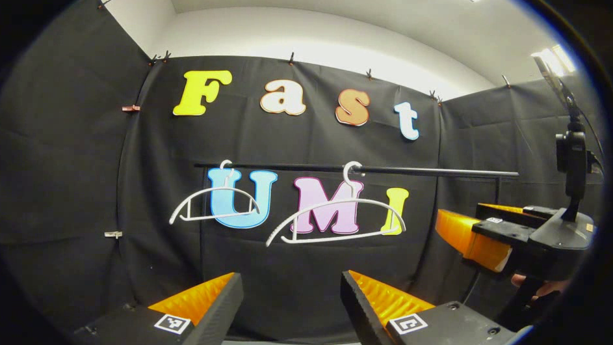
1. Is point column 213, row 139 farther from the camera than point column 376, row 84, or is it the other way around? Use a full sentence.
Between point column 213, row 139 and point column 376, row 84, the greater distance from the camera belongs to point column 376, row 84.
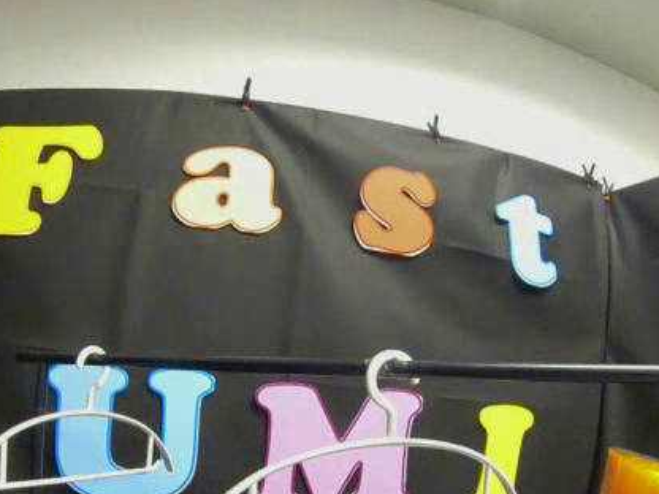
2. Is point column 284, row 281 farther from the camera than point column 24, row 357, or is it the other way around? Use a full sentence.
Between point column 284, row 281 and point column 24, row 357, the greater distance from the camera belongs to point column 284, row 281.
